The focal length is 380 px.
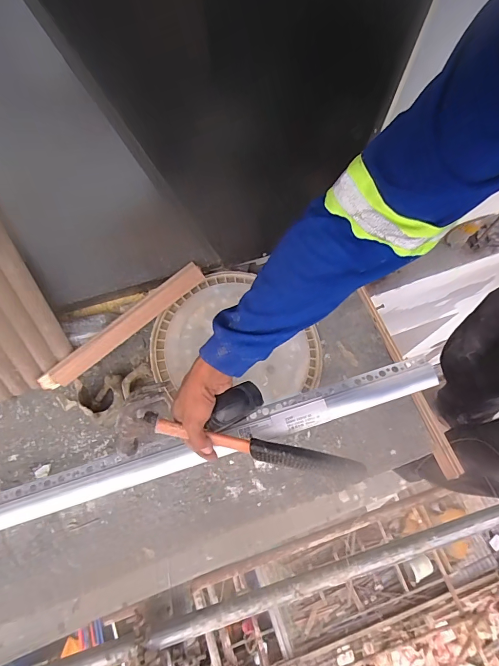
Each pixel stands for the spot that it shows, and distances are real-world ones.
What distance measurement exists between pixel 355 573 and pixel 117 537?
0.626m

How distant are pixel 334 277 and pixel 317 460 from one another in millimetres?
250

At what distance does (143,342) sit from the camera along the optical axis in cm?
68.4

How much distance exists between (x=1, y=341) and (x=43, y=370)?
0.244 ft

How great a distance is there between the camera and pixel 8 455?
603mm

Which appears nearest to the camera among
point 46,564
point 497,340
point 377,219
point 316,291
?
point 377,219

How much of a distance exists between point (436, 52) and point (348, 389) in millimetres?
421

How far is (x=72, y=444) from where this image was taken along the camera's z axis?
0.616m

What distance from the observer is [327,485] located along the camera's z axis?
608mm

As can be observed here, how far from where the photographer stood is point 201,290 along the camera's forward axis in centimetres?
67.1

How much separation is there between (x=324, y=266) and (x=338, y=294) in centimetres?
3.7

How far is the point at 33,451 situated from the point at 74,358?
0.540 ft

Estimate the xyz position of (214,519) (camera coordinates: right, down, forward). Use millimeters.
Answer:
(-55, 287, 583)

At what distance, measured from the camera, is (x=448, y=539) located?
956 millimetres

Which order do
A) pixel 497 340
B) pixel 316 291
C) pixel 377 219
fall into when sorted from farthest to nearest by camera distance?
pixel 497 340 > pixel 316 291 > pixel 377 219

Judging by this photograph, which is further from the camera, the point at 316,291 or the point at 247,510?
the point at 247,510

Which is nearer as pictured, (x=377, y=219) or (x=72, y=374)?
(x=377, y=219)

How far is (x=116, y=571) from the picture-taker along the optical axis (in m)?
0.559

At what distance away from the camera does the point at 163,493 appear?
597mm

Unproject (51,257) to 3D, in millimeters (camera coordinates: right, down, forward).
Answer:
(-294, -112, 560)

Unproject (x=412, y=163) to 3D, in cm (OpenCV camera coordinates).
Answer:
(12.2, -12.7, 28.2)

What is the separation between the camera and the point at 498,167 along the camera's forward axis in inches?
10.06
